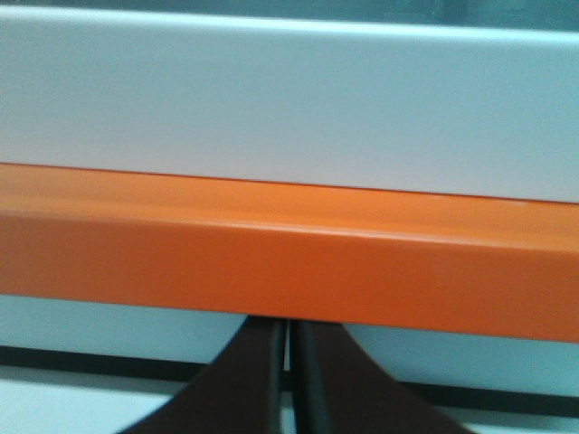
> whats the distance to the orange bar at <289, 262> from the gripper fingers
The orange bar at <289, 262> is located 0.035 m from the end effector's fingertips.
